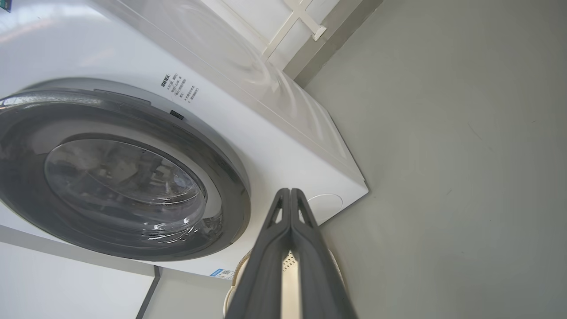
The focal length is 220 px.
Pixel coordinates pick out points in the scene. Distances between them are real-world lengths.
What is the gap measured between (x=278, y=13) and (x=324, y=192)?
0.846m

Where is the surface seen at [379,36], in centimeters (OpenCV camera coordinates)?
(34.0, -43.8, 75.4)

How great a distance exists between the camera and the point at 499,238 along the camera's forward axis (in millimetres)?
298

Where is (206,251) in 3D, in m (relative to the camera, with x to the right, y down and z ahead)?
(-0.184, 0.221, 0.514)

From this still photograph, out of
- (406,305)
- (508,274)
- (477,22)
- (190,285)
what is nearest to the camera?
(508,274)

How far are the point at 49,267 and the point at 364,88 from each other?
188.4cm

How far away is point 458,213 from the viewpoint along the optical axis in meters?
0.352

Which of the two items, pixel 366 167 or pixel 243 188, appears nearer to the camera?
pixel 243 188

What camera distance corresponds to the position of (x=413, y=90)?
0.537 m

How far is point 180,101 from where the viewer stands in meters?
0.309

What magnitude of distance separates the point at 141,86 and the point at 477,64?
62.2cm

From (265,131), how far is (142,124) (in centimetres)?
17.3

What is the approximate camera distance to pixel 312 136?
0.447 metres

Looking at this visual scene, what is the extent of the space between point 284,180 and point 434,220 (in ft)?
0.918

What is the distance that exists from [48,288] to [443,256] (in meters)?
1.891

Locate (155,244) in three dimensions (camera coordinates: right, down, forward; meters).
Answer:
(-0.306, 0.204, 0.509)

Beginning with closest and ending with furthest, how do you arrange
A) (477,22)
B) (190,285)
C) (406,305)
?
(406,305) < (477,22) < (190,285)

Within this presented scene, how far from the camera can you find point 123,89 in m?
0.280

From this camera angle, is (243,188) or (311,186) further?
(311,186)

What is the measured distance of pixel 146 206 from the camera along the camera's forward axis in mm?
503

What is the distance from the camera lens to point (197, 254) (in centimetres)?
51.8

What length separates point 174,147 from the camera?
308mm

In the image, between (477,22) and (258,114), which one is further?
(477,22)
